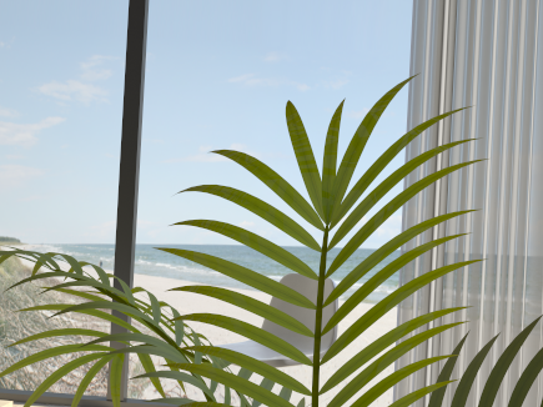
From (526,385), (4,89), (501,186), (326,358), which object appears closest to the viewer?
(326,358)

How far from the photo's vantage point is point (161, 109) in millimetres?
15044

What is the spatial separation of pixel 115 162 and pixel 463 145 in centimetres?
1075

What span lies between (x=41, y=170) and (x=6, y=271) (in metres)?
1.39

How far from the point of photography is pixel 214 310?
49.9 ft

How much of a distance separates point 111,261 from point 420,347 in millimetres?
10720

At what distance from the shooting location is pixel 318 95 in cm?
1509

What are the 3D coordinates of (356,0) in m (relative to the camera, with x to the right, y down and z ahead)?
(1.16, -2.78, 15.00)

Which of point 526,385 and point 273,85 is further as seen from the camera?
point 273,85

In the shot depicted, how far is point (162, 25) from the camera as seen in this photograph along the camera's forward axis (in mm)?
15008

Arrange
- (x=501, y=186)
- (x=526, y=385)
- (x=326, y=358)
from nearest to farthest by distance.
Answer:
(x=326, y=358), (x=526, y=385), (x=501, y=186)

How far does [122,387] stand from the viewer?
195 inches

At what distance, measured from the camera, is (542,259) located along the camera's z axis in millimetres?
4519

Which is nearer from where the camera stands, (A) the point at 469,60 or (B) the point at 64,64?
(A) the point at 469,60

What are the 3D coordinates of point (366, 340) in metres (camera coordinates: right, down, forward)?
(1.29, 1.85, 15.08)

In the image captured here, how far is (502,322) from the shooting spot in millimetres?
4566

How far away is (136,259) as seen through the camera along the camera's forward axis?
15.1 meters

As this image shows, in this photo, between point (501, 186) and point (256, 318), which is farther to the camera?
point (256, 318)

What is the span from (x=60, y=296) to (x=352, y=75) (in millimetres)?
4911

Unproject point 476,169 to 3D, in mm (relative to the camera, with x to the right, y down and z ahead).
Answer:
(860, -145, 4606)

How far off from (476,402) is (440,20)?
5.24ft

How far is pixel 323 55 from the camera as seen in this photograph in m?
15.1

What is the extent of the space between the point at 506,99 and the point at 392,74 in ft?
34.5
